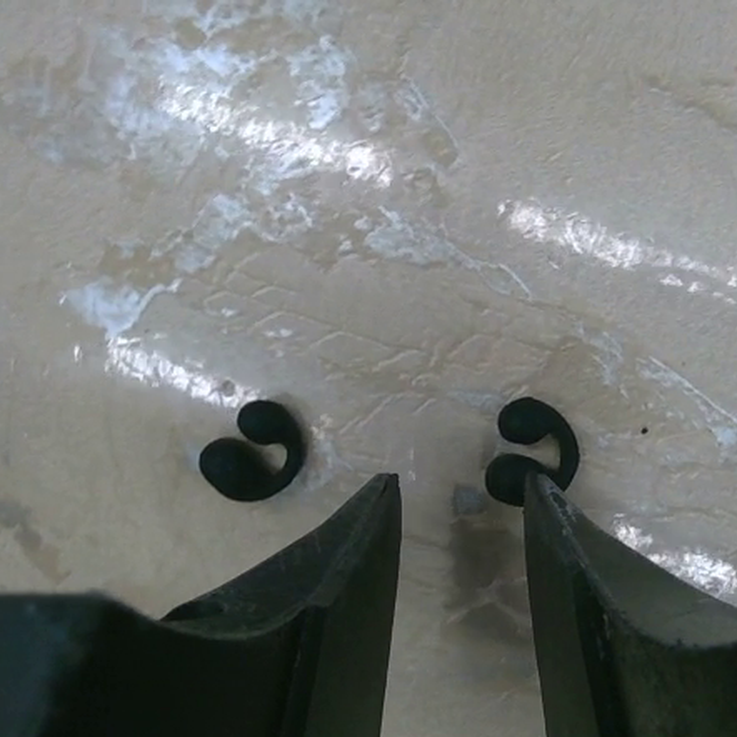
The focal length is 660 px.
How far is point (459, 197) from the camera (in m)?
0.163
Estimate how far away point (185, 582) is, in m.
0.185
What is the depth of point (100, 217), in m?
0.173
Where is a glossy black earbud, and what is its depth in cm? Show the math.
Location: (237, 471)
Edges: (222, 493), (292, 417)
Apparent span = sqrt((292 - 222)^2 + (493 - 417)^2) = 103 px
Physical span ≈ 2.6 cm
Depth = focal length * physical span / apparent span = 660 * 2.6 / 103 = 16.7 cm
